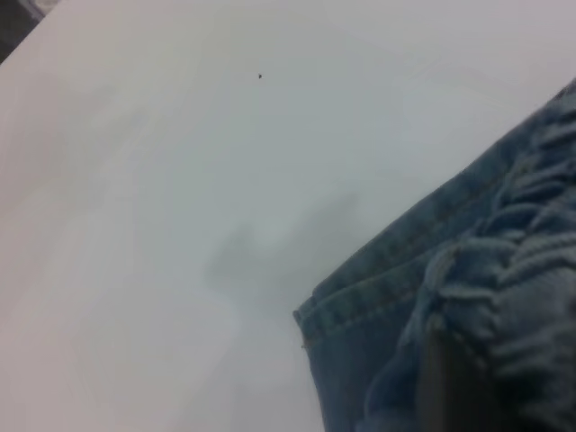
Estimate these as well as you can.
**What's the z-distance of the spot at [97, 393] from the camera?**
319 millimetres

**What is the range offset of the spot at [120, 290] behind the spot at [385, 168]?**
50 millimetres

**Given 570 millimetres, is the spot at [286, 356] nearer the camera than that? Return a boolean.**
true

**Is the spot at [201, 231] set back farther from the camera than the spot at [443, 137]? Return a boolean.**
true

